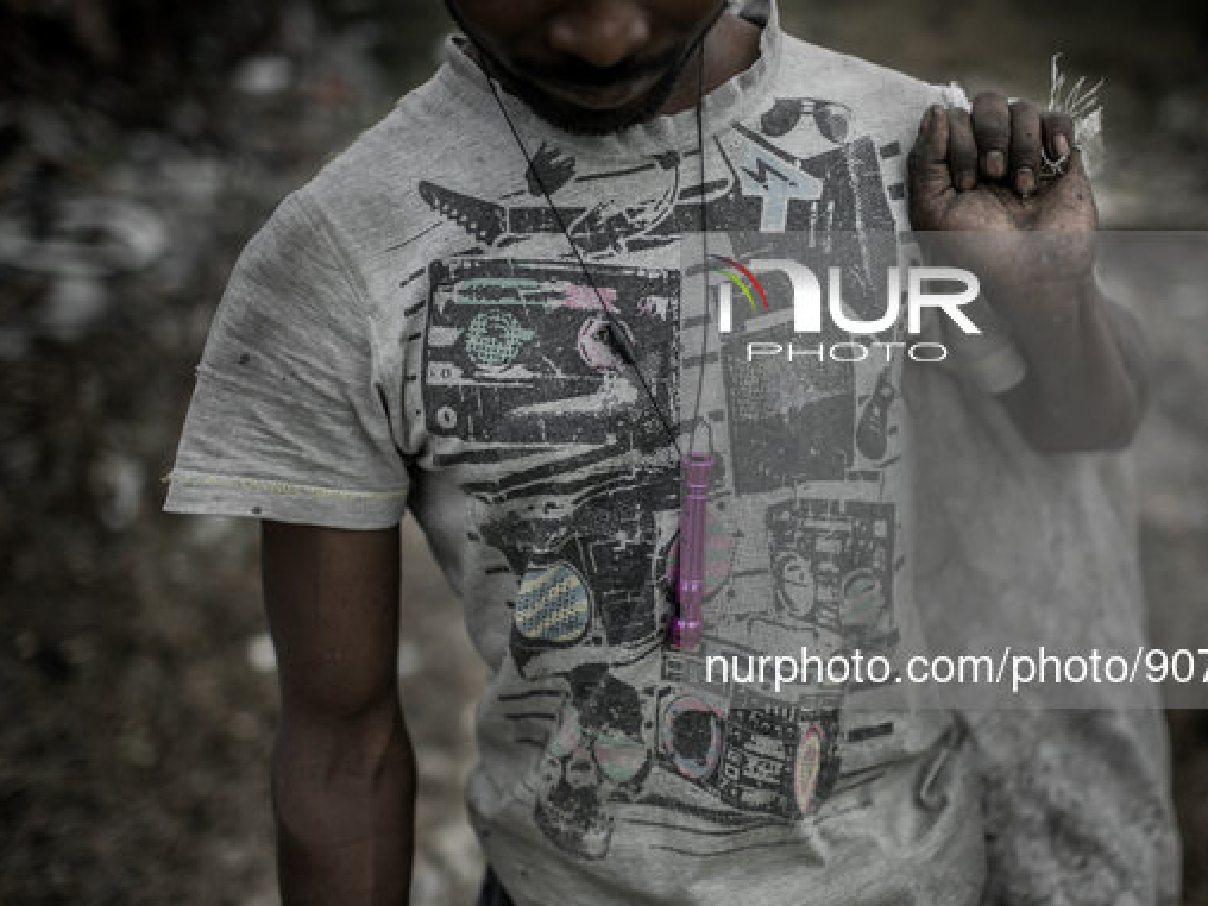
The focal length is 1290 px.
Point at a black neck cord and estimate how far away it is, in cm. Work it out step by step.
Location: (605, 303)
Edges: (476, 51), (681, 455)
Apparent size = √((681 − 476)² + (455 − 51)²) = 453 px
Real size ≈ 24.0 cm
Distance = focal length × real size ÷ apparent size = 1290 × 24.0 ÷ 453 = 68.3 cm
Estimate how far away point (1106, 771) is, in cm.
86.7
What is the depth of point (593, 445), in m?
0.689
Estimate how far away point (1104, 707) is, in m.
0.868
